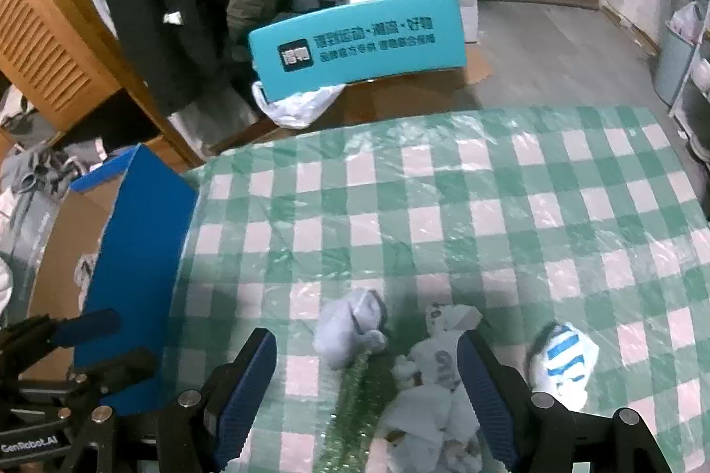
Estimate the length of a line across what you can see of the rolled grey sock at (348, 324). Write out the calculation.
Physical size ~ 4.6 cm
Opposite edges: (337, 299), (362, 353)
Size in the image = sqrt((362 - 337)**2 + (353 - 299)**2) = 60 px
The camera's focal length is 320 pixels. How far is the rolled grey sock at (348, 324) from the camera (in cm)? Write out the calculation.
Distance from the camera = focal length * physical size / size in the image = 320 * 4.6 / 60 = 24.5 cm
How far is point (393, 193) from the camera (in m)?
0.32
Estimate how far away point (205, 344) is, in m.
0.28
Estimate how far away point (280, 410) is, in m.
0.25
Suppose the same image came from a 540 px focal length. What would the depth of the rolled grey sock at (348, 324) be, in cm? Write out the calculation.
Distance from the camera = focal length * physical size / size in the image = 540 * 4.6 / 60 = 41.4 cm
